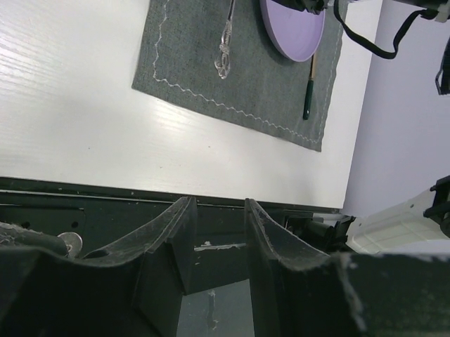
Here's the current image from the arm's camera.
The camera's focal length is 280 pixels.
The approach depth from the fingertips to the metal fork at (222, 61) is about twenty-eight centimetres.
